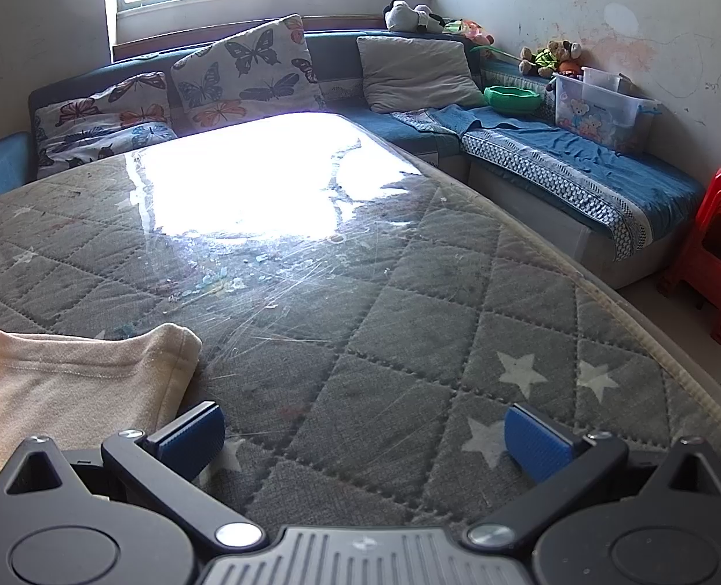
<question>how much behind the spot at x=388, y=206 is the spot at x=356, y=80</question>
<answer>Approximately 165 cm</answer>
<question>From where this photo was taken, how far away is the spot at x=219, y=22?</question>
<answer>Approximately 211 cm</answer>
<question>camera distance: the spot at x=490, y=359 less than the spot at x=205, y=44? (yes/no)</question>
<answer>Yes</answer>
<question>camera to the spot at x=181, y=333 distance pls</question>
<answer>Approximately 17 cm</answer>
